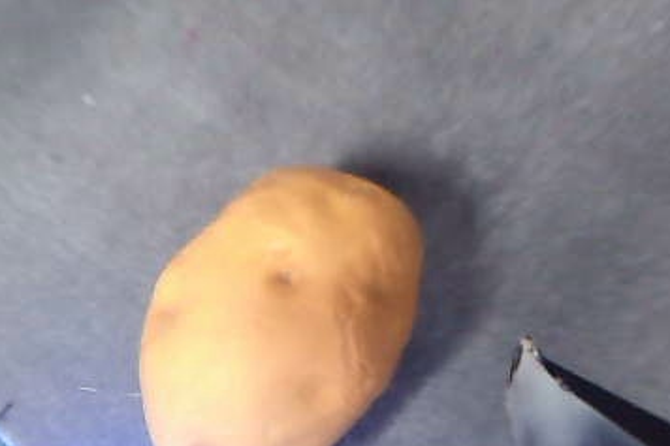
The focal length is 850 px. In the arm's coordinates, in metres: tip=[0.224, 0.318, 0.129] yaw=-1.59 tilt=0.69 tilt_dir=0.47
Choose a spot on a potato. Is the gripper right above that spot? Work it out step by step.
Potato: pixel (281, 332)
Where the gripper would land: (317, 381)
Offset right in the image ≈ -0.007 m
Offset up in the image ≈ 0.011 m
Image right, in the arm's axes = (cos(yaw), sin(yaw)) = (cos(-1.59), sin(-1.59)) = (-0.019, -1.000)
Image up, in the arm's axes = (-sin(yaw), cos(yaw)) = (1.000, -0.019)
Move = offset right * image right + offset up * image up = -0.007 * (-0.019, -1.000) + 0.011 * (1.000, -0.019) = (0.011, 0.007) m
Goal = tip + move = (0.224, 0.318) + (0.011, 0.007) = (0.235, 0.325) m
Distance to move = sqrt(0.011^2 + 0.007^2) = 0.013 m
Lined up (within 0.02 m)? 0.013 < 0.02, so yes
